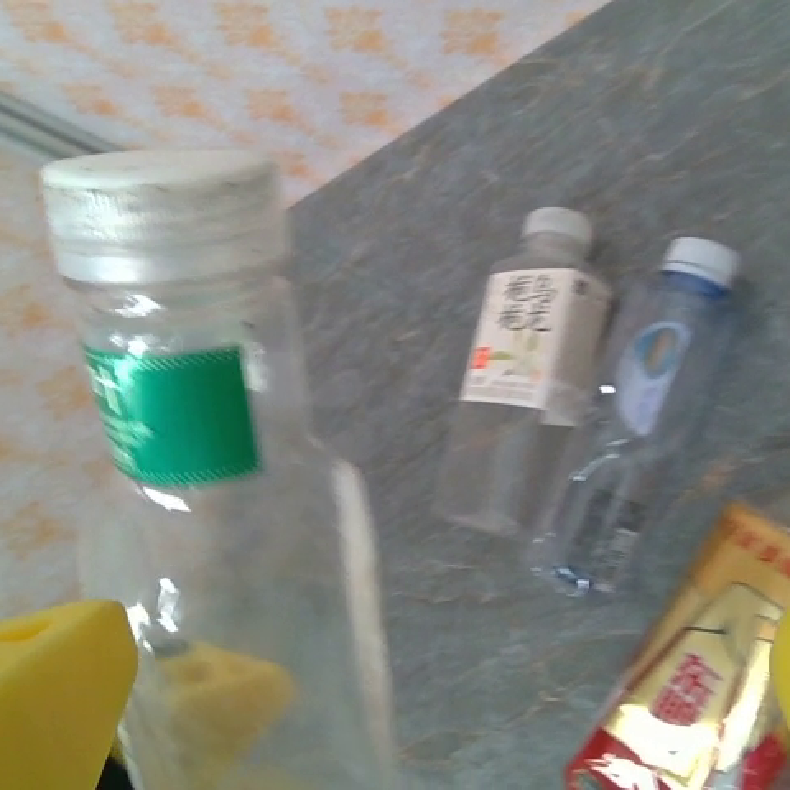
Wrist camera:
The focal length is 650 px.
Which side of the blue-capped bottle at pixel 650,387, left or right from the camera's view, is farther from the white-label bottle at pixel 527,338 for a hand to reach in?
right
Wiping the photo from its right edge toward its left edge, which gets reached sooner, the white-label bottle at pixel 527,338 or the blue-capped bottle at pixel 650,387?
the blue-capped bottle
